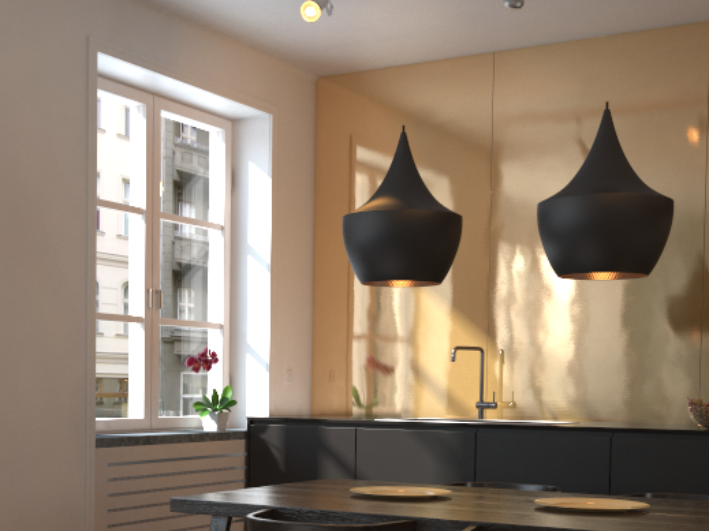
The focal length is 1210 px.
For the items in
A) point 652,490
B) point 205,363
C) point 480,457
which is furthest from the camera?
point 205,363

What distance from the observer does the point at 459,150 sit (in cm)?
658

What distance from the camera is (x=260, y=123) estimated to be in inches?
261

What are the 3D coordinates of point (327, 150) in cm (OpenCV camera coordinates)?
(-16, -63, 697)

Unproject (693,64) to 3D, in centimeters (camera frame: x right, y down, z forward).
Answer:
(159, -93, 606)

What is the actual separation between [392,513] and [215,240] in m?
25.3

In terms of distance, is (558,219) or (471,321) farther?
(471,321)

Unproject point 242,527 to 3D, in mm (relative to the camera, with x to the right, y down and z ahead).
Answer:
(-580, 1361, 6177)

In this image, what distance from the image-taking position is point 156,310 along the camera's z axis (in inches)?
237

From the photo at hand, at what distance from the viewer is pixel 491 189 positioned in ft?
21.3

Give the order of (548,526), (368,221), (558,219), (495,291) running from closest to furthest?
(548,526), (558,219), (368,221), (495,291)

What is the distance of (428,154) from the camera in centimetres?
667

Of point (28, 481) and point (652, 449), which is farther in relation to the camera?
point (652, 449)

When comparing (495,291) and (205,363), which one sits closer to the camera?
(205,363)

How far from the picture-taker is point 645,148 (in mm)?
6124

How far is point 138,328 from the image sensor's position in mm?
16235

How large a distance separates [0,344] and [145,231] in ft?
4.55

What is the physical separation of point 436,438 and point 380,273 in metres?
1.83

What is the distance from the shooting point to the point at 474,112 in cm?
657

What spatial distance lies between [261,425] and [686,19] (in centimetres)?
281

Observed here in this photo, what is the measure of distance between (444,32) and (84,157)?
6.46 ft

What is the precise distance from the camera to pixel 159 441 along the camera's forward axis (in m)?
5.59

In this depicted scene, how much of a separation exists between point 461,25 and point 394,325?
1.60 meters
